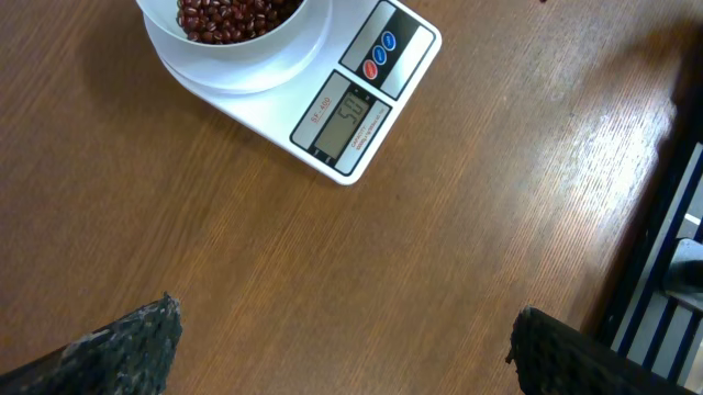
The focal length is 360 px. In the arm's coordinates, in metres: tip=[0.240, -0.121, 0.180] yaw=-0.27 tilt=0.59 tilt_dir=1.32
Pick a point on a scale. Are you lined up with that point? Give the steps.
Scale: at (321, 94)
Going straight down, the gripper lands at: (352, 272)
Gap right in the picture ≈ -0.027 m
Gap up in the picture ≈ 0.138 m
Picture right, in the arm's axes = (cos(yaw), sin(yaw)) = (cos(-0.27), sin(-0.27)) = (0.964, -0.267)
Picture up, in the arm's axes = (-sin(yaw), cos(yaw)) = (0.267, 0.964)
Move = gap right * picture right + gap up * picture up = -0.027 * (0.964, -0.267) + 0.138 * (0.267, 0.964) = (0.011, 0.140) m
Goal = tip + move = (0.240, -0.121) + (0.011, 0.140) = (0.251, 0.019) m
Distance to move = sqrt(0.011^2 + 0.140^2) = 0.140 m
Lined up (within 0.02 m)? 0.140 >= 0.02, so no
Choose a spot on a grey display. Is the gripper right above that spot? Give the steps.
Grey display: at (349, 113)
Going straight down, the gripper lands at: (352, 272)
Gap right in the picture ≈ -0.004 m
Gap up in the picture ≈ 0.124 m
Picture right, in the arm's axes = (cos(yaw), sin(yaw)) = (cos(-0.27), sin(-0.27)) = (0.964, -0.267)
Picture up, in the arm's axes = (-sin(yaw), cos(yaw)) = (0.267, 0.964)
Move = gap right * picture right + gap up * picture up = -0.004 * (0.964, -0.267) + 0.124 * (0.267, 0.964) = (0.029, 0.121) m
Goal = tip + move = (0.240, -0.121) + (0.029, 0.121) = (0.269, 0.000) m
Distance to move = sqrt(0.029^2 + 0.121^2) = 0.124 m
Lined up (within 0.02 m)? 0.124 >= 0.02, so no
